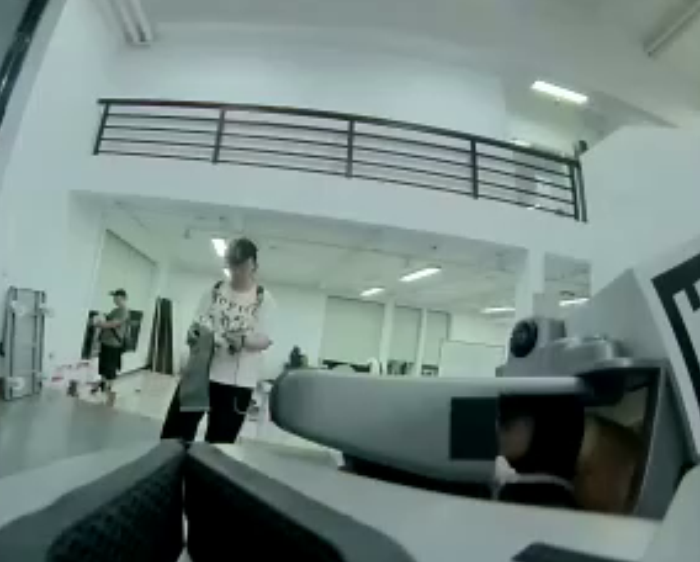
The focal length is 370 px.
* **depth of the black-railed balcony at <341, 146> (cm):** 446
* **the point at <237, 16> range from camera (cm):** 441
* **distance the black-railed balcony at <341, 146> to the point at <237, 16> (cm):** 245
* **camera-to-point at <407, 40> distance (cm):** 493
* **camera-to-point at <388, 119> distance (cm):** 475
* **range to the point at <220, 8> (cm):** 441
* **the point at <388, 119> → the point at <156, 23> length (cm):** 358
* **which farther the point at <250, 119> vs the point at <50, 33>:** point at <250, 119>
